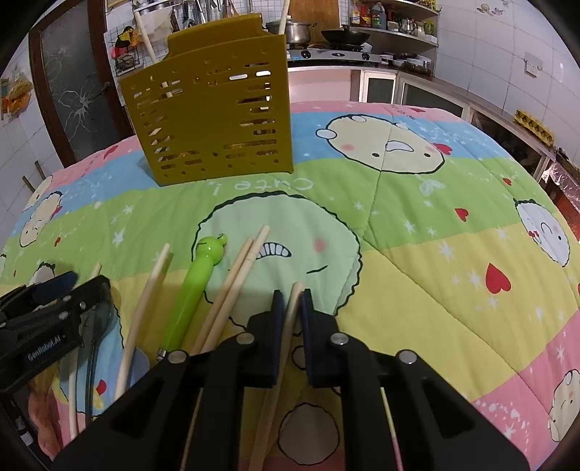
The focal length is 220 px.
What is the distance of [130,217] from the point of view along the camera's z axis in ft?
0.59

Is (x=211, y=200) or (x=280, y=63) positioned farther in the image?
(x=211, y=200)

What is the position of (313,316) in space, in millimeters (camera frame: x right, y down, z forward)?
(10, 34, 92)

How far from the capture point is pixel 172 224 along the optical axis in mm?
165

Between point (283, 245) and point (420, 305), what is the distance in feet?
0.31

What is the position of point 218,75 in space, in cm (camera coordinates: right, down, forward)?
(-5.7, -12.8, 13.5)

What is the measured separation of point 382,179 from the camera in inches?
7.25

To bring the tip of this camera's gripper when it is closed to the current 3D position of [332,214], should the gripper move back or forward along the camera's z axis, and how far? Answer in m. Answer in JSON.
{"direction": "forward", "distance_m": 0.034}

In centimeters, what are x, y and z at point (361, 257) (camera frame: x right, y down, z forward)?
(4.5, 1.2, 13.8)

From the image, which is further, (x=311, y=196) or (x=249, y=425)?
(x=311, y=196)

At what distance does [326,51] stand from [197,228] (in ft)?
4.14

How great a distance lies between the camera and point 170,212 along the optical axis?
176 millimetres

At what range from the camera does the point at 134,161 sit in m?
0.25

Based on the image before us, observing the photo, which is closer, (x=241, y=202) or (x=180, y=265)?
(x=180, y=265)

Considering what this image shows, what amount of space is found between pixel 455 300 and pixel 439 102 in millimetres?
1380

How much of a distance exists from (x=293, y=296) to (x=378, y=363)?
0.06 meters

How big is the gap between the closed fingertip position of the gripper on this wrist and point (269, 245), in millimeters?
40

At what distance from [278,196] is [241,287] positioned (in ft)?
0.27

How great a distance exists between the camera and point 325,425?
0.251ft

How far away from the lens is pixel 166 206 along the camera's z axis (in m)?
0.18

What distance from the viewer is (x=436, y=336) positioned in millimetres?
97

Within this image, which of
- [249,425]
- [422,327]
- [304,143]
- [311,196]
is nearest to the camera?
[249,425]

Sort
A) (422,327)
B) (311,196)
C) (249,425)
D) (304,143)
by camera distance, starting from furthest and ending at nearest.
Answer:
(304,143) → (311,196) → (422,327) → (249,425)

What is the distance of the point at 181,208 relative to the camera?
0.585 ft

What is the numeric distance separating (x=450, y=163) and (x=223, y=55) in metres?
0.25

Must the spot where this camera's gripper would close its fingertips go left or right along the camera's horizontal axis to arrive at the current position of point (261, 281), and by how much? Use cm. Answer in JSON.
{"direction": "left", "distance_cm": 1.9}

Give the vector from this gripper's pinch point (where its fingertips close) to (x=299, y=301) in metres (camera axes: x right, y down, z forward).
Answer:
(0.004, -0.001, -0.009)
